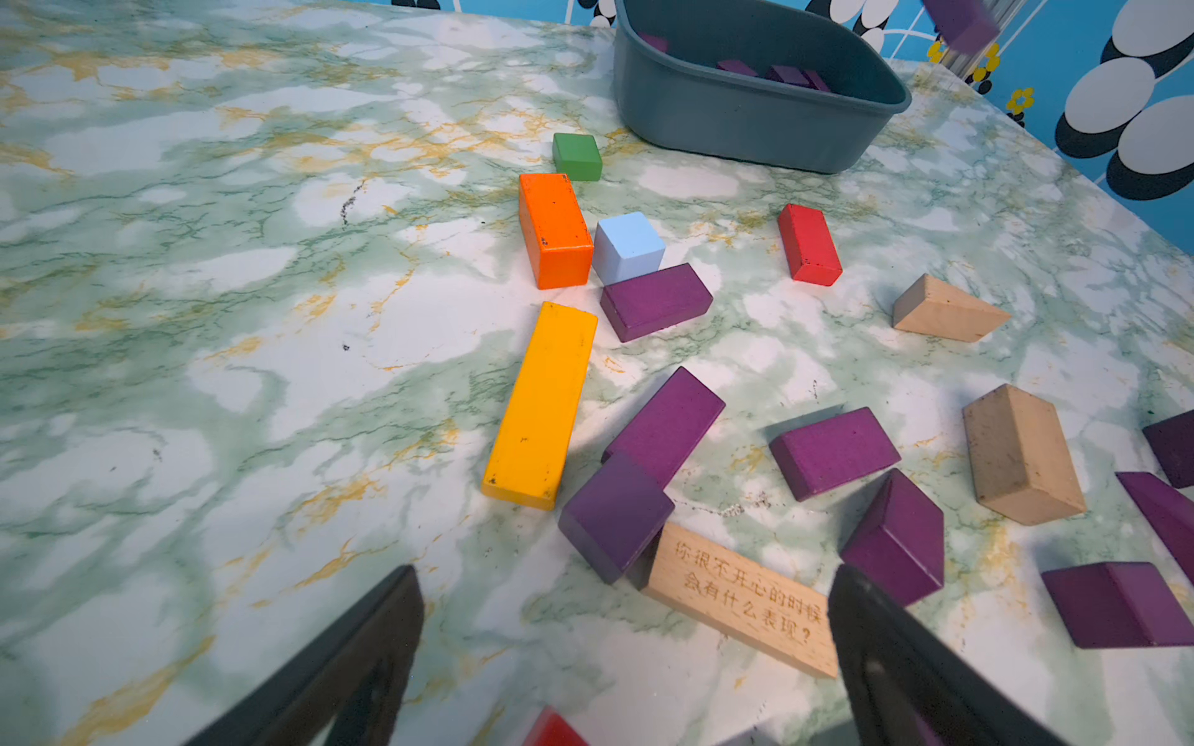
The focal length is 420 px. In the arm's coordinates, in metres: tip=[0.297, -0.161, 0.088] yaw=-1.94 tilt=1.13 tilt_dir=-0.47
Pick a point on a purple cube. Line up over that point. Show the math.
Purple cube: at (614, 516)
Where the gripper would land: (572, 626)
Offset right in the picture ~ 0.010 m
Offset up in the picture ~ 0.030 m
Picture right, in the arm's axes = (cos(yaw), sin(yaw)) = (cos(-1.94), sin(-1.94)) = (-0.361, -0.933)
Picture up, in the arm's axes = (-sin(yaw), cos(yaw)) = (0.933, -0.361)
Move = offset right * picture right + offset up * picture up = 0.010 * (-0.361, -0.933) + 0.030 * (0.933, -0.361) = (0.024, -0.020) m
Target = tip + move = (0.297, -0.161) + (0.024, -0.020) = (0.321, -0.181) m
Length of the move = sqrt(0.024**2 + (-0.020)**2) = 0.031 m
Lined up before moving (within 0.02 m)? 0.031 >= 0.02, so no
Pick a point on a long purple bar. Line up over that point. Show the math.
Long purple bar: at (665, 423)
Where the gripper would land: (572, 626)
Offset right in the picture ~ 0.037 m
Offset up in the picture ~ 0.076 m
Picture right, in the arm's axes = (cos(yaw), sin(yaw)) = (cos(-1.94), sin(-1.94)) = (-0.361, -0.933)
Picture up, in the arm's axes = (-sin(yaw), cos(yaw)) = (0.933, -0.361)
Move = offset right * picture right + offset up * picture up = 0.037 * (-0.361, -0.933) + 0.076 * (0.933, -0.361) = (0.058, -0.062) m
Target = tip + move = (0.297, -0.161) + (0.058, -0.062) = (0.355, -0.223) m
Length of the move = sqrt(0.058**2 + (-0.062)**2) = 0.085 m
Lined up before moving (within 0.02 m)? 0.085 >= 0.02, so no
